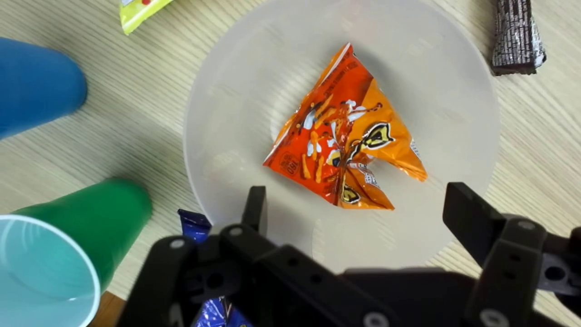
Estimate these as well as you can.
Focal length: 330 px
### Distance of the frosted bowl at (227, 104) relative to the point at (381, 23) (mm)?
119 mm

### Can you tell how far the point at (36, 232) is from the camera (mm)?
258 mm

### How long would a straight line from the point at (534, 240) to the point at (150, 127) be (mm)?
288 mm

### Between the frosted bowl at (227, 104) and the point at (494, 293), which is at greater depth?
The frosted bowl at (227, 104)

